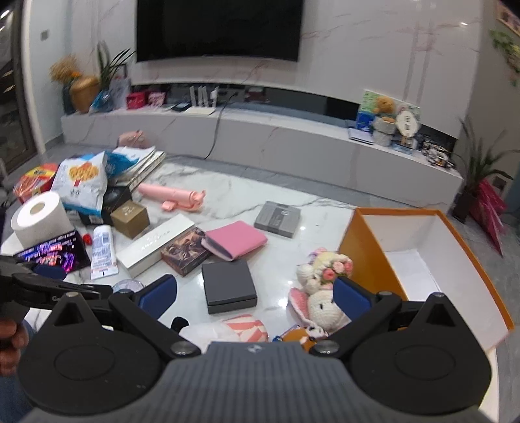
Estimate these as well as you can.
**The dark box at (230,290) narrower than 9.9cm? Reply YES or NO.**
YES.

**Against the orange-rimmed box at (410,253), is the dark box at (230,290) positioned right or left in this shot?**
Left.

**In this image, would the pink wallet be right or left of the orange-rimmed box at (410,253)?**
Left.

